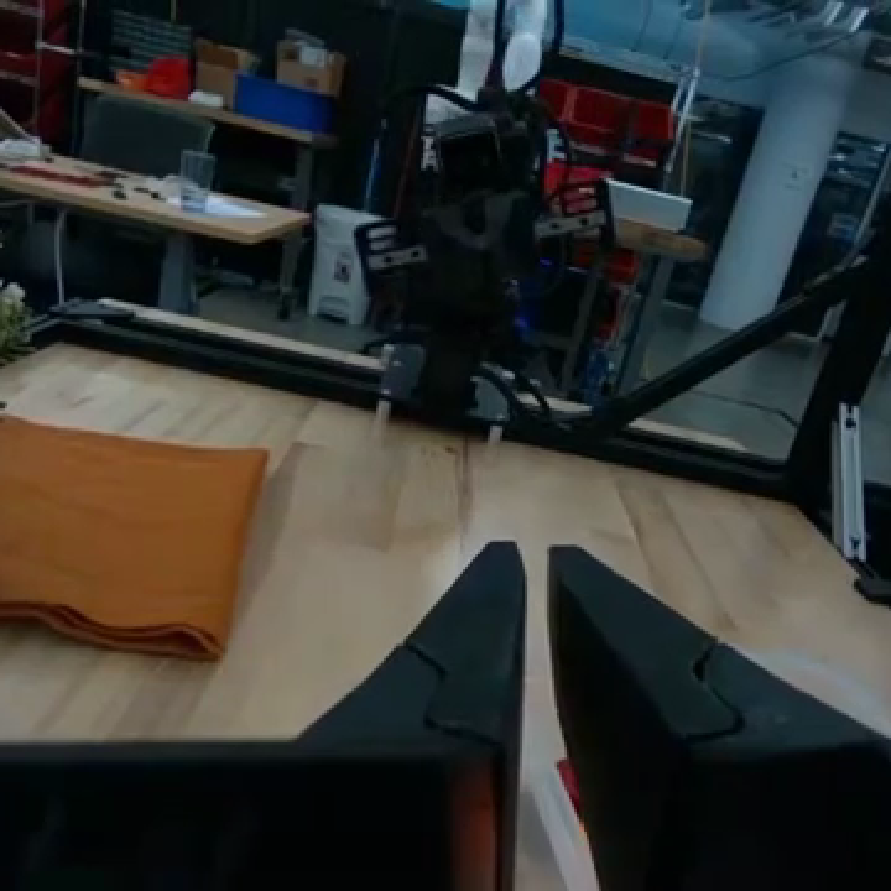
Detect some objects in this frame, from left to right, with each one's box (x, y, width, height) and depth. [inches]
clear glass cup: [178, 151, 37, 62], 94.0 in
cardboard box: [196, 40, 64, 69], 190.2 in
blue storage bin: [235, 74, 99, 60], 189.1 in
cardboard box: [277, 40, 69, 57], 192.1 in
wooden desk: [559, 218, 149, 176], 101.5 in

